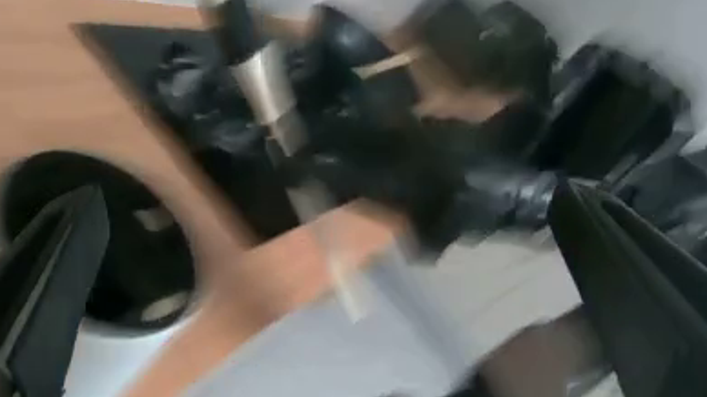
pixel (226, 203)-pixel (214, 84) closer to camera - pixel (226, 203)
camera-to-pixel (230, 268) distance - 73 cm
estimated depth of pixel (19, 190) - 31 cm
